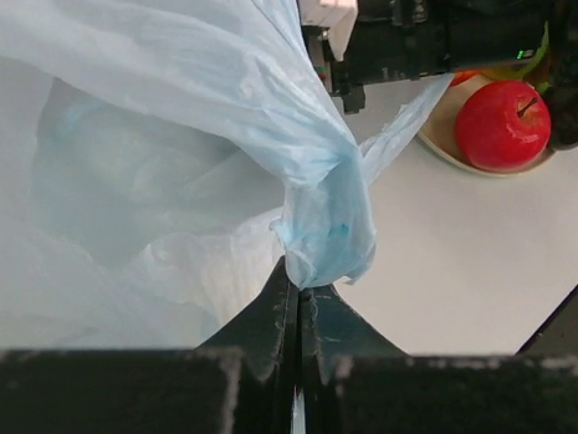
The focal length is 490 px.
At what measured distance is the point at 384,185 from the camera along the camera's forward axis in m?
0.426

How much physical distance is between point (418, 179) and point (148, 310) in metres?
0.253

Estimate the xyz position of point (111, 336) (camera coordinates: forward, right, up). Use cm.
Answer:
(33.7, -12.1, -8.1)

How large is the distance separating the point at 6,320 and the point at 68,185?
0.098 meters

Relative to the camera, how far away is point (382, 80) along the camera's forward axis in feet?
0.927

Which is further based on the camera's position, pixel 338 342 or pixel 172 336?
pixel 172 336

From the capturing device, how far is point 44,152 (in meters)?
0.348

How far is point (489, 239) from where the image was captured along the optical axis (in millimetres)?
442

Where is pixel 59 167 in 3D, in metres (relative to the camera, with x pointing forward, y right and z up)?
(0.350, -0.163, 0.036)

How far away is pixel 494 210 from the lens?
45.1cm

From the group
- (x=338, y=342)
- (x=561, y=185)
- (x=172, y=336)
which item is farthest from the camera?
(x=561, y=185)

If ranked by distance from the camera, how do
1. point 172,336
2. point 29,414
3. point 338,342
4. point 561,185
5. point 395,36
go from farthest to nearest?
point 561,185 → point 172,336 → point 395,36 → point 338,342 → point 29,414

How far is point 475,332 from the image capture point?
1.362ft

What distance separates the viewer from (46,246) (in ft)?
1.127

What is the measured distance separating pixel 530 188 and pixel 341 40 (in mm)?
317

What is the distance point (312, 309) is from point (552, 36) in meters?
0.243

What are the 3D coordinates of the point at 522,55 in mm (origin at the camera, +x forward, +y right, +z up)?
(264, 129, 89)

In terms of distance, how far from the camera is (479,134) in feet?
1.338

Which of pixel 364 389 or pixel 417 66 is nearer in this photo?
pixel 364 389

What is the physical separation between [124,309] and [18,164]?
0.412 feet

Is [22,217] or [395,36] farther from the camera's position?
[22,217]

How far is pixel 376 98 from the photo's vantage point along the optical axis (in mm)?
419

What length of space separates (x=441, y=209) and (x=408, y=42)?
8.15 inches
